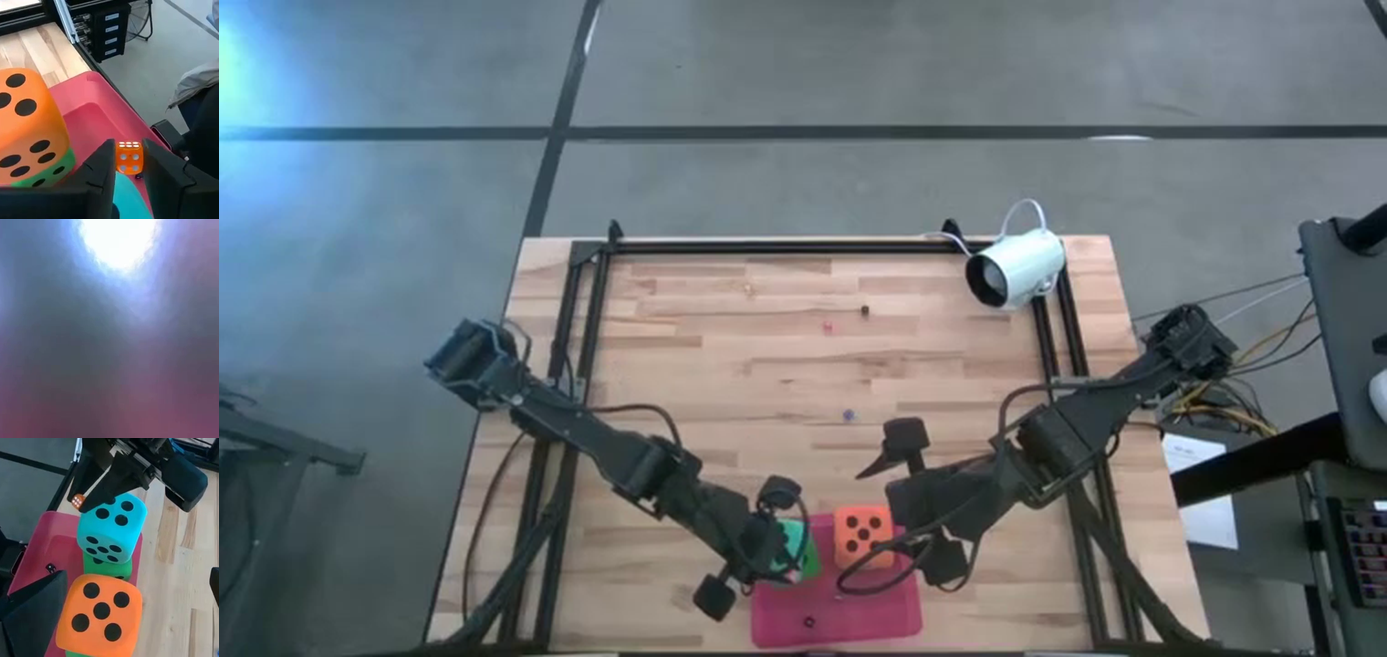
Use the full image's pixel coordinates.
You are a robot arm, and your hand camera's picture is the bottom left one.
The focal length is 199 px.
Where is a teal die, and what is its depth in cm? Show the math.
Location: (112, 527)
Edges: (81, 514), (138, 535)
Size in pixels = sqrt((138 - 81)^2 + (535 - 514)^2) = 61 px
Actual size ≈ 7.7 cm
Distance from the camera = focal length * actual size / size in pixels = 199 * 7.7 / 61 = 25.1 cm
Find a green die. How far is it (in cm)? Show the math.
Location: (108, 568)
Edges: (84, 563), (131, 570)
Size in pixels = sqrt((131 - 84)^2 + (570 - 563)^2) = 48 px
Actual size ≈ 7.5 cm
Distance from the camera = focal length * actual size / size in pixels = 199 * 7.5 / 48 = 31.1 cm
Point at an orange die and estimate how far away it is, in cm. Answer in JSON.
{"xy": [99, 612], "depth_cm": 19.7}
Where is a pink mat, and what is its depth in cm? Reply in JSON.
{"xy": [56, 560], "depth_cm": 38.0}
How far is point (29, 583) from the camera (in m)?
0.345
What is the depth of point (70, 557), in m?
0.387
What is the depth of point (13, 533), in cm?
128.0
